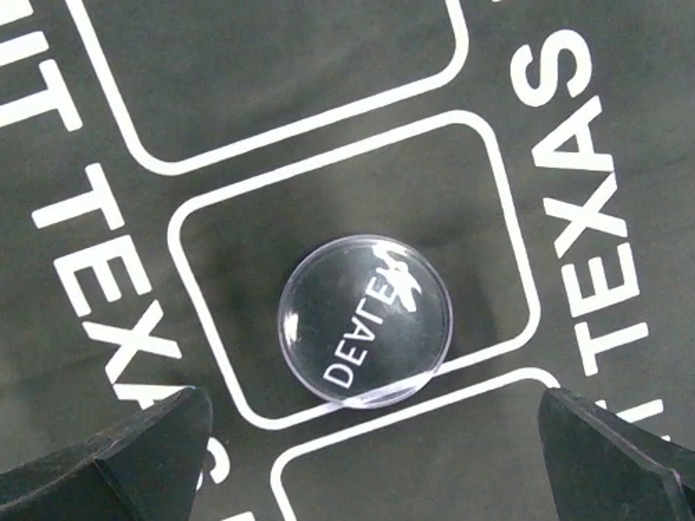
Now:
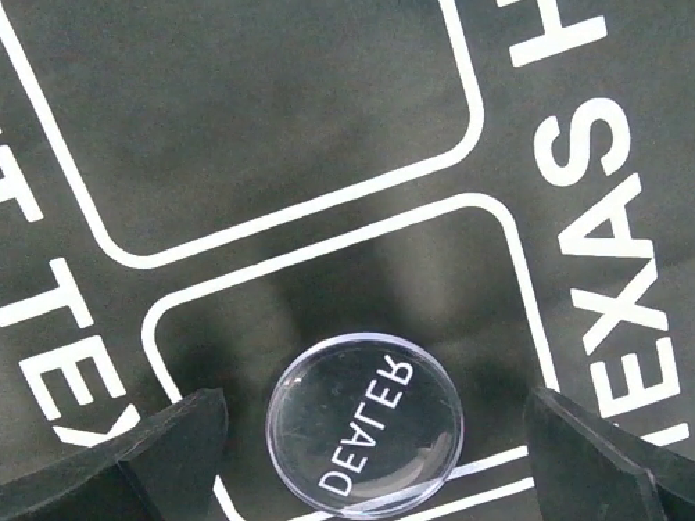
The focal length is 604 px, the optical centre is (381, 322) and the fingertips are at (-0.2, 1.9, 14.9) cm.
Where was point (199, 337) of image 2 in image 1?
[218, 237]
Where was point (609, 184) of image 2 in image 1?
[574, 105]
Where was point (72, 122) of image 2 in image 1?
[112, 41]
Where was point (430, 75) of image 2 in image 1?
[422, 7]
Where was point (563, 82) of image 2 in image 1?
[535, 16]
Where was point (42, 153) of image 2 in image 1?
[83, 68]
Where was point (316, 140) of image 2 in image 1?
[325, 62]
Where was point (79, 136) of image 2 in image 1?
[118, 53]
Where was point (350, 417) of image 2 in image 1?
[352, 313]
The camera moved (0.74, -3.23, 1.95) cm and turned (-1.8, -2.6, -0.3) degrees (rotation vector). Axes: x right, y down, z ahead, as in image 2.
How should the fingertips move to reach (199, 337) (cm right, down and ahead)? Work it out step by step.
Match in image 1: (218, 237)
Lens distortion: small
Without the rotation = (218, 237) rotated by (1.8, 2.6, 0.3) degrees = (247, 218)
Disparity in y = 218 - 337 = -119 px
Pixels from centre = 218 - 322 = -104 px
Depth = (focal length * move down - pixels from centre * move ahead) / disparity = (604 * (-3.23) - (-104) * 1.95) / (-119) = (-1950.92 - (-202.8)) / (-119) = -1748.12 / (-119) = 14.7 cm
Right of the camera = (x - centre x) * depth / focal length = (199 - 381) * 14.7 / 604 = -4.4 cm
Down from the camera = (y - centre y) * depth / focal length = (337 - 322) * 14.7 / 604 = 0.4 cm
From the fingertips = (right, down, depth) - fingertips = (-4.4, 0.4, 14.7) - (-0.2, 1.9, 14.9) = (-4.2, -1.5, -0.2) cm
Between the fingers? maybe
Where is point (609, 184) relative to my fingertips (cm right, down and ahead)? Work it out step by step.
Match in image 1: (574, 105)
Lens distortion: small
Without the rotation = (574, 105) rotated by (1.8, 2.6, 0.3) degrees = (608, 81)
Disparity in y = 81 - 184 = -103 px
Pixels from centre = 81 - 322 = -241 px
Depth = (focal length * move down - pixels from centre * move ahead) / disparity = (604 * (-3.23) - (-241) * 1.95) / (-103) = (-1950.92 - (-469.95)) / (-103) = -1480.97 / (-103) = 14.4 cm
Right of the camera = (x - centre x) * depth / focal length = (609 - 381) * 14.4 / 604 = 5.4 cm
Down from the camera = (y - centre y) * depth / focal length = (184 - 322) * 14.4 / 604 = -3.3 cm
From the fingertips = (right, down, depth) - fingertips = (5.4, -3.3, 14.4) - (-0.2, 1.9, 14.9) = (5.6, -5.2, -0.5) cm
Between the fingers? no
